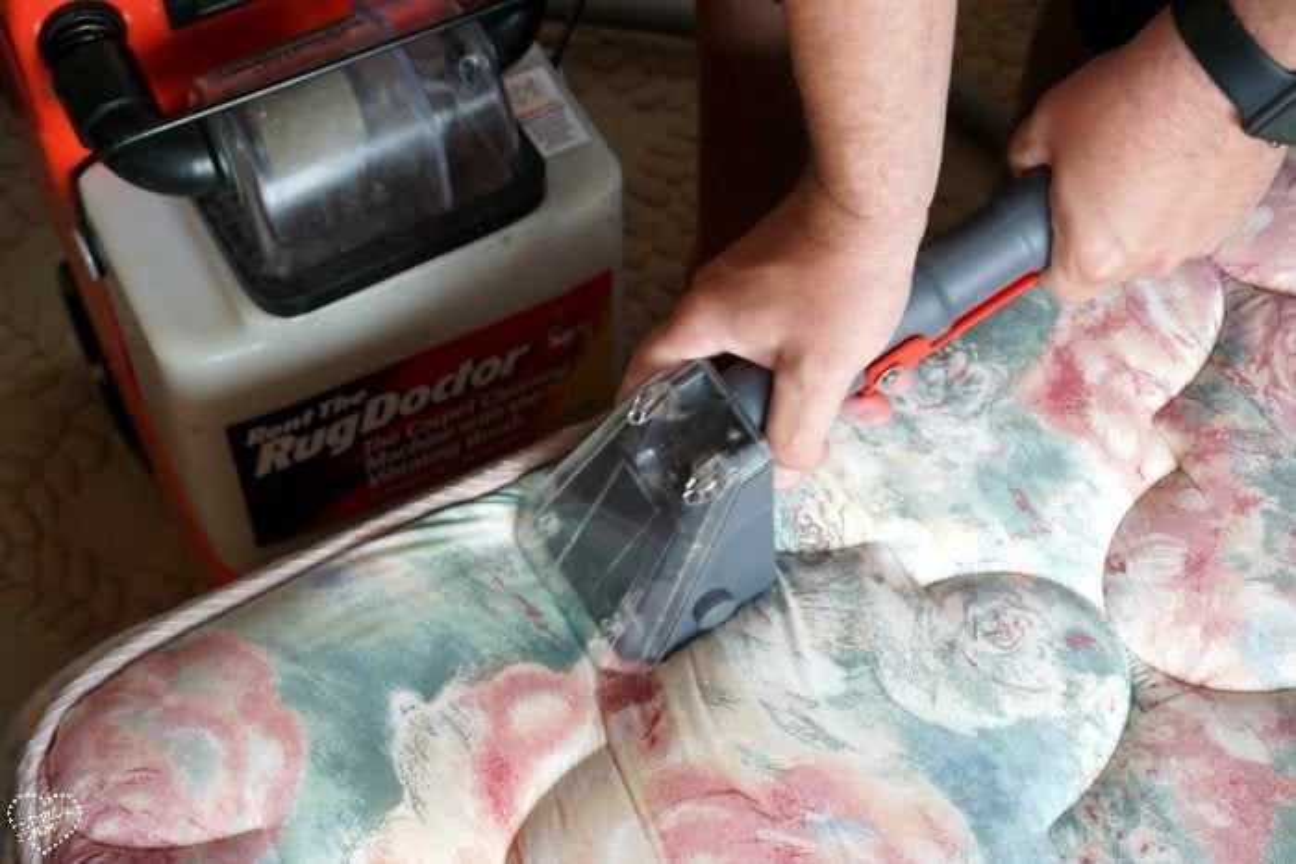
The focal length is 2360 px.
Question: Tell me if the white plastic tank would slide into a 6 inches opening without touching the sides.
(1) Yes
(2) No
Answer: 2

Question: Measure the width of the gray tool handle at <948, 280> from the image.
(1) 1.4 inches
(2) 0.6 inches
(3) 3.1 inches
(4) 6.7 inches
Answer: 1

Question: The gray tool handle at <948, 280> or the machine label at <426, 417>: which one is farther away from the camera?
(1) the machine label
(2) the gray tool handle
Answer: 1

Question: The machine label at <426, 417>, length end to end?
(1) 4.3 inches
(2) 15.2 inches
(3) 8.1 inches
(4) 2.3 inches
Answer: 3

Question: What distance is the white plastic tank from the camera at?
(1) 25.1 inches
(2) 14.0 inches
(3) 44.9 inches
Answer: 3

